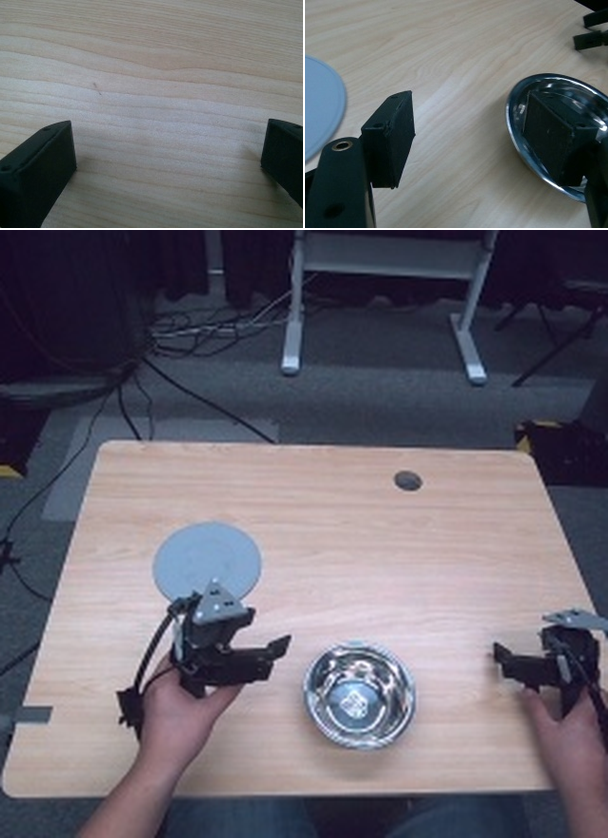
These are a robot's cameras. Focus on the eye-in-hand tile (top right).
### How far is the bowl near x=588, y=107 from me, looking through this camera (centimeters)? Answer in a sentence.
The range from the camera to the bowl near x=588, y=107 is 24.1 cm.

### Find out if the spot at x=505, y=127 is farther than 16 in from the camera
Nope

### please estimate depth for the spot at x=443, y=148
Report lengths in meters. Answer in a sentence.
The camera sees the spot at x=443, y=148 at a depth of 0.205 m.

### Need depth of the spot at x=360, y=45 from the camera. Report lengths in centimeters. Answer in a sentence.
The distance from the camera to the spot at x=360, y=45 is 26.9 cm.

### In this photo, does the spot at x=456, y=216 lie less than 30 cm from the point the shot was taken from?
Yep

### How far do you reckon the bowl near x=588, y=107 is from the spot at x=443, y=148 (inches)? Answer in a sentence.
The direct distance between the bowl near x=588, y=107 and the spot at x=443, y=148 works out to 7.0 in.

